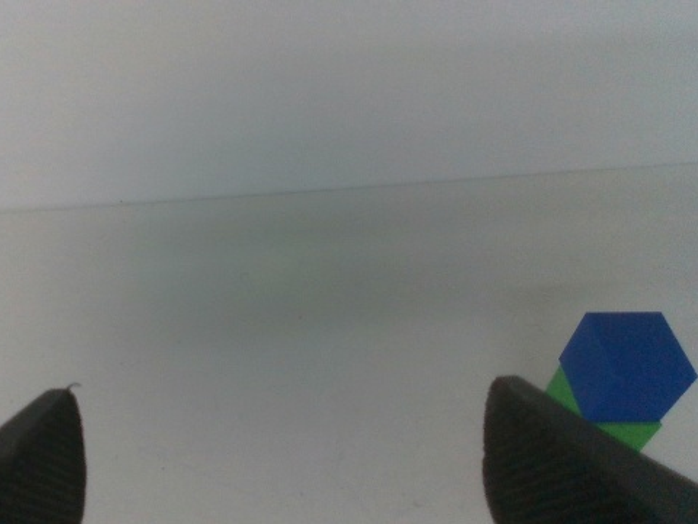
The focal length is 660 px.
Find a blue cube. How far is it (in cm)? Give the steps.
Pixel: (626, 363)
Opposite edges: (628, 313), (628, 421)
Apparent size = 421 − 313 = 108 px
True size ≈ 6.8 cm
Depth = focal length × true size / apparent size = 660 × 6.8 / 108 = 41.6 cm
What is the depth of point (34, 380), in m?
0.554
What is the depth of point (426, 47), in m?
0.608
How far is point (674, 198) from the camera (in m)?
0.731
